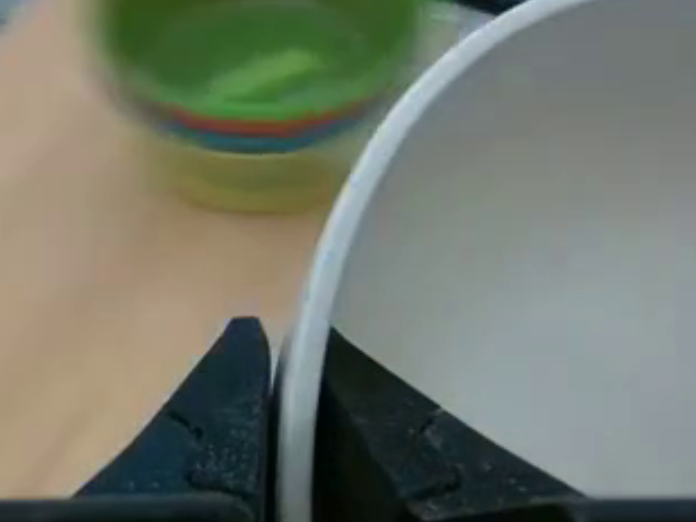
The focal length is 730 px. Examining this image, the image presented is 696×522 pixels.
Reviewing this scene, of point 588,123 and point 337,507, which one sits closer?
point 337,507

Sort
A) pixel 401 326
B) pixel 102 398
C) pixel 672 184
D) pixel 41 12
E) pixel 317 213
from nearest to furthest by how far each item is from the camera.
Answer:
pixel 401 326, pixel 672 184, pixel 102 398, pixel 317 213, pixel 41 12

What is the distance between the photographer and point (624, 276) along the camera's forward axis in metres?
0.150

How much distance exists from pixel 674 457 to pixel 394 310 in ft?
0.217

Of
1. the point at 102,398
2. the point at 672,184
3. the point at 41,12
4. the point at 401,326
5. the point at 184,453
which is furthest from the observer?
the point at 41,12

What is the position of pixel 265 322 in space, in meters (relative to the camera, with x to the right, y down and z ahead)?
(-0.030, 0.021, 0.256)

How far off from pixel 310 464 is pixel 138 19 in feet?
0.720

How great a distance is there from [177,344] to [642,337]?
149 mm

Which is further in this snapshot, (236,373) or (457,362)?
(457,362)

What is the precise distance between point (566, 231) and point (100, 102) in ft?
0.730

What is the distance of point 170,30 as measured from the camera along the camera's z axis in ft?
0.891

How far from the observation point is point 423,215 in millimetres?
125

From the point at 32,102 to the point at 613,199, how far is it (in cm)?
24.5

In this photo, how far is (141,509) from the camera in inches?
1.37

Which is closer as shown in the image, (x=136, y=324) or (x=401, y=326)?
(x=401, y=326)

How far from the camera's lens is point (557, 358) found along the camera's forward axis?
0.484ft

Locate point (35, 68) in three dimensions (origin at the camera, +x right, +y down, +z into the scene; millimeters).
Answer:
(-140, -86, 307)

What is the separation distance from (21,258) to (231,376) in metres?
0.206

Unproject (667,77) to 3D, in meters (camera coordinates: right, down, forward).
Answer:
(0.053, -0.031, 0.133)

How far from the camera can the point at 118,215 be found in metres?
0.272

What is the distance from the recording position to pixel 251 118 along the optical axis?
22.3 centimetres

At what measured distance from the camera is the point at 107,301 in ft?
0.831

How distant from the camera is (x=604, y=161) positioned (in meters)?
0.140
